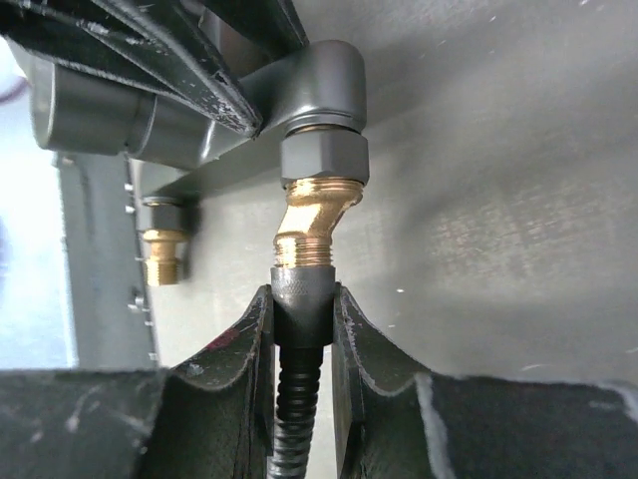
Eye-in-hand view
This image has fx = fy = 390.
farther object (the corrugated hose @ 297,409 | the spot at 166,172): the spot at 166,172
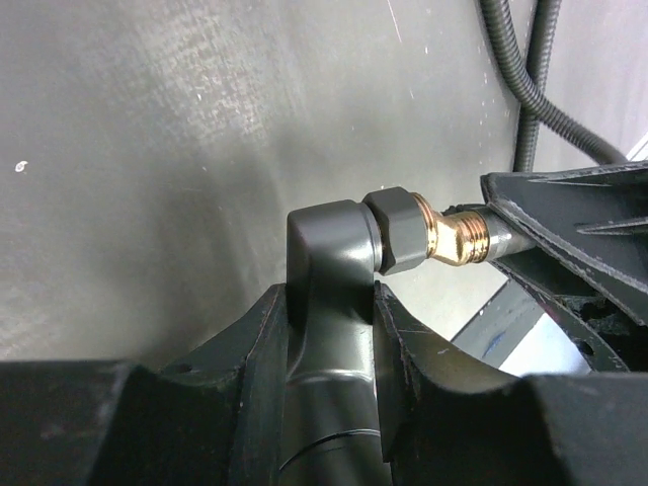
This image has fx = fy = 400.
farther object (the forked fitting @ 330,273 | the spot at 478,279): the spot at 478,279
